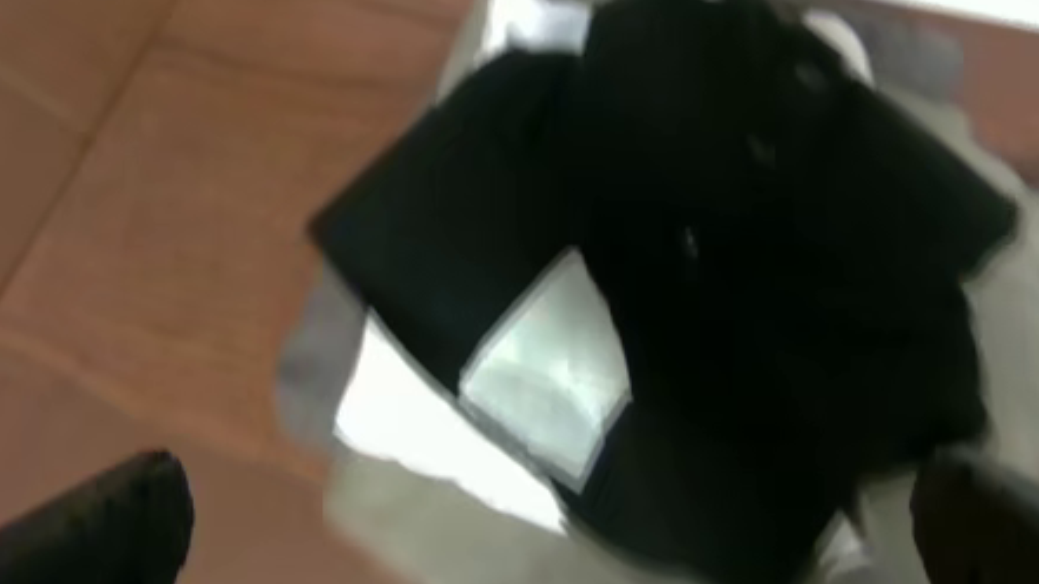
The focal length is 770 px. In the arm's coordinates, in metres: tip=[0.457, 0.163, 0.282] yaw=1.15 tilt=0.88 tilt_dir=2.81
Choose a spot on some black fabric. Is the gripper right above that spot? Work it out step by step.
Black fabric: at (781, 227)
Where the gripper would land: (603, 529)
Error right in the picture ≈ 0.062 m
Error up in the picture ≈ 0.094 m
Picture right, in the arm's axes = (cos(yaw), sin(yaw)) = (cos(1.15), sin(1.15)) = (0.408, 0.913)
Picture up, in the arm's axes = (-sin(yaw), cos(yaw)) = (-0.913, 0.408)
Move = error right · picture right + error up · picture up = 0.062 · (0.408, 0.913) + 0.094 · (-0.913, 0.408) = (-0.061, 0.095) m
Target = tip + move = (0.457, 0.163) + (-0.061, 0.095) = (0.396, 0.258) m
Distance to move = √((-0.061)² + 0.095²) = 0.113 m
Lined up (within 0.02 m)? 0.113 ≥ 0.02, so no
